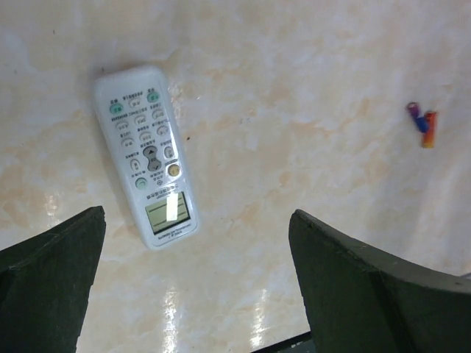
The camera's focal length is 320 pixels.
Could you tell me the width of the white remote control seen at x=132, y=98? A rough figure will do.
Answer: That'd be about 2 inches.
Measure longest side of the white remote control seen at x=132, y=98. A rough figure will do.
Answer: Probably 5 inches.
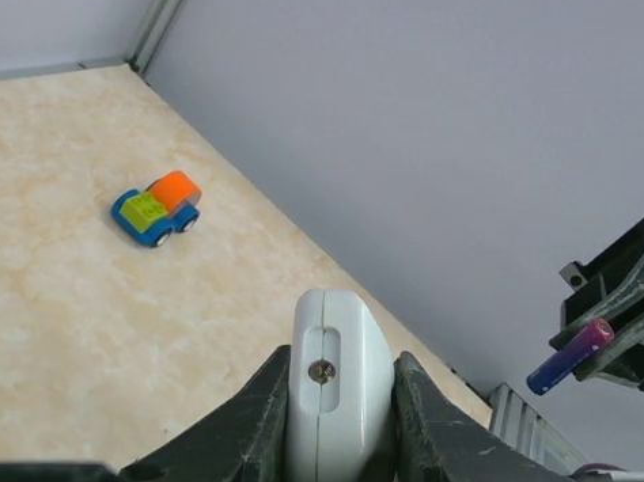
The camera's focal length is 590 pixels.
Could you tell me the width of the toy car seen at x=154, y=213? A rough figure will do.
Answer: That'd be about 2 inches.
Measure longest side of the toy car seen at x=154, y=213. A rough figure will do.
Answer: Probably 4 inches.
